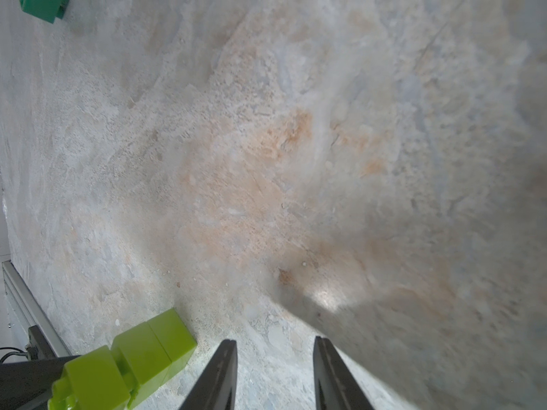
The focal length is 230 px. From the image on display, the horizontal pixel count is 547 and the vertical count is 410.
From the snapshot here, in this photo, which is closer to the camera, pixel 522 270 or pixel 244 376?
pixel 522 270

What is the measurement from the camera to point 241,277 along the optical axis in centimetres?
12.6

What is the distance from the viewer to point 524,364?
67 mm

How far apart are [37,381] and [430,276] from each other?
0.210 metres

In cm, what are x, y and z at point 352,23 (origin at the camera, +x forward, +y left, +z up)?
(8.5, -2.8, 6.0)

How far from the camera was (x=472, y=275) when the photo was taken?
0.072 metres

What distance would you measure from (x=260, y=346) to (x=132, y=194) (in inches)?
5.61

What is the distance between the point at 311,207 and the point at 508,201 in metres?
0.062

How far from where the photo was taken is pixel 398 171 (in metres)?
0.081

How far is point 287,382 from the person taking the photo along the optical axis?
116 mm

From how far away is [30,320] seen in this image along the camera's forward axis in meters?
0.402

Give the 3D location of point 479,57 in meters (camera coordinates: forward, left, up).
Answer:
(0.068, -0.059, 0.039)

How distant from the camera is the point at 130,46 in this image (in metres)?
0.162

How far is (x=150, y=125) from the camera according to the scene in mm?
158

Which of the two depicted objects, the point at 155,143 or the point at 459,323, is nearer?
the point at 459,323

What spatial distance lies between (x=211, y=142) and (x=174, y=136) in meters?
0.034

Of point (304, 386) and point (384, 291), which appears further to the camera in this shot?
point (304, 386)

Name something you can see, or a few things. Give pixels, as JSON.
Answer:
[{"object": "dark green brick", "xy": [45, 9]}]
